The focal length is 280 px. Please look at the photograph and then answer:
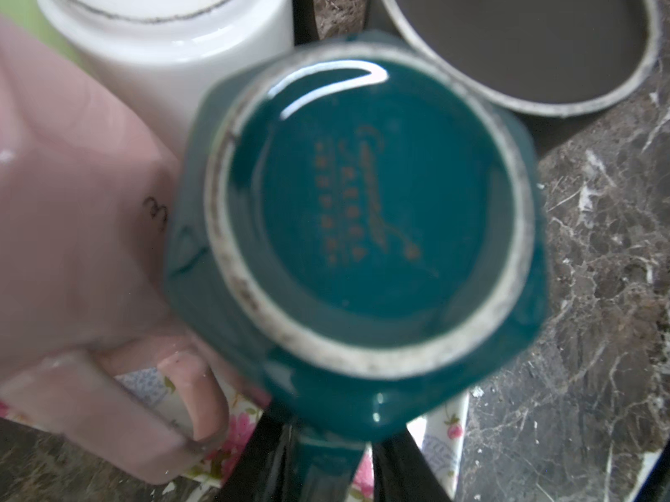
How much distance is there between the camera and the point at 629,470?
0.148 meters

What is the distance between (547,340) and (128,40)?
0.725ft

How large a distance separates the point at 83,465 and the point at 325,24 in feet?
0.884

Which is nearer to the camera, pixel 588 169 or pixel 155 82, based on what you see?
pixel 155 82

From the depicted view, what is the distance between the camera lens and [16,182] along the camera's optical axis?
4.4 cm

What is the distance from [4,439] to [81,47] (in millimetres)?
160

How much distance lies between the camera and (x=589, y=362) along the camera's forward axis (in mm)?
159

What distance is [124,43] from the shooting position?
0.080 meters

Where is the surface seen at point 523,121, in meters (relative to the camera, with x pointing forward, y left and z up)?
(0.069, -0.045, 0.029)

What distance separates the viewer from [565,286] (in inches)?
6.60

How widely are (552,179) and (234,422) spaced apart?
0.228 meters

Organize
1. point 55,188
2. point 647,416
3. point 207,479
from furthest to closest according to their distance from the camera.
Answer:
point 647,416
point 207,479
point 55,188

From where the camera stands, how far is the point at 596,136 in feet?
0.642

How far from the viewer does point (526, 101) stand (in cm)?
6.9

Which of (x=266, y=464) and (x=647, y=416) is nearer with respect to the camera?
(x=266, y=464)

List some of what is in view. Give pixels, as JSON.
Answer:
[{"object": "teal mug", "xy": [364, 218]}]

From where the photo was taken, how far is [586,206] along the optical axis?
7.15 inches

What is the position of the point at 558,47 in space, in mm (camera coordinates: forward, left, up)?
(75, -58, 50)
